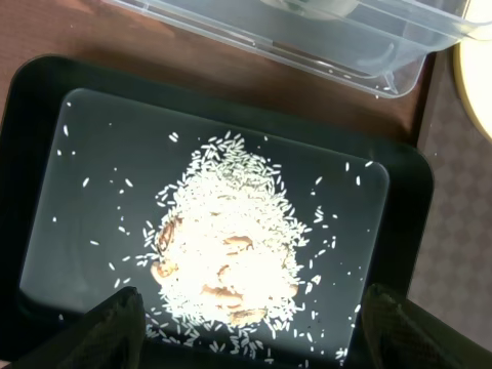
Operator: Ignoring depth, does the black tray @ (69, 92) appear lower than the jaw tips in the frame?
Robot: No.
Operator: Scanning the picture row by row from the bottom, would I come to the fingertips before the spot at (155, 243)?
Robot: Yes.
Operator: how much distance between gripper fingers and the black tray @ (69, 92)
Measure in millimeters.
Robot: It's 211 mm.
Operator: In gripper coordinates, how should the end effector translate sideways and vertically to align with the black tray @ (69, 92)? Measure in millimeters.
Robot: The gripper should go 127 mm left and 28 mm up.
